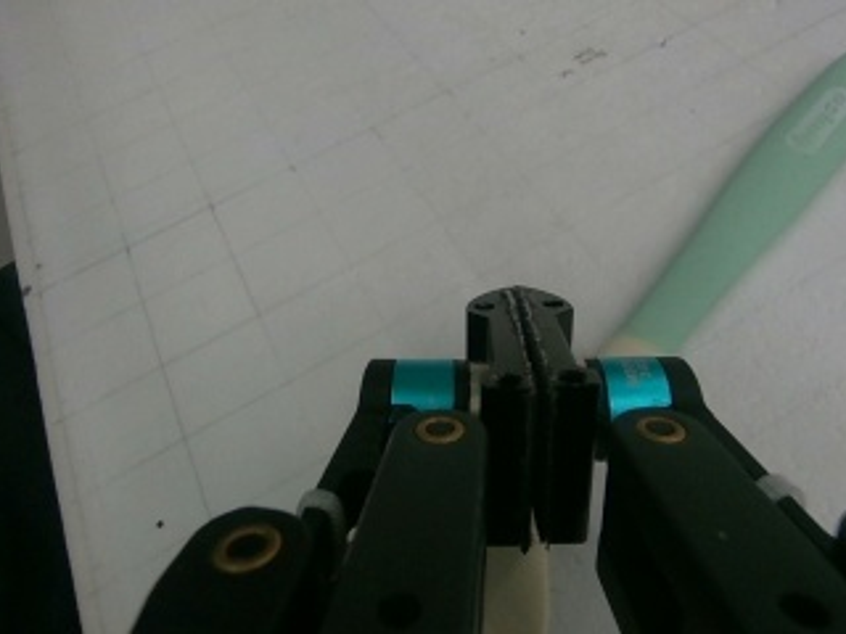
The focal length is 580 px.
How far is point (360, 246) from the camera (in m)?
0.14
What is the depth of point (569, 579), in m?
0.08
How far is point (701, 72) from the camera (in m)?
0.15
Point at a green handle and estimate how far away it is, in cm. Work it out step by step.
Pixel: (802, 149)
Opposite edges: (724, 184), (782, 230)
Apparent span = sqrt((782 - 724)^2 + (230 - 184)^2) = 74 px
Physical span: about 1.7 cm
Depth = focal length * physical span / apparent span = 580 * 1.7 / 74 = 13.3 cm
